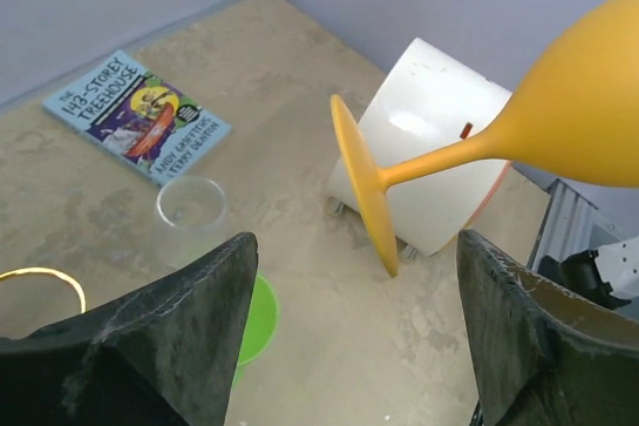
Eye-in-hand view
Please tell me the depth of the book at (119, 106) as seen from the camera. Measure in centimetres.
It's about 61.2 cm away.

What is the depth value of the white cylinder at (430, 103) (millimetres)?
It's 516 mm away.

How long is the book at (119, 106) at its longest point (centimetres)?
I'd say 19.7 cm.

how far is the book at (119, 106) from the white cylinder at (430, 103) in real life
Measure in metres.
About 0.422 m apart.

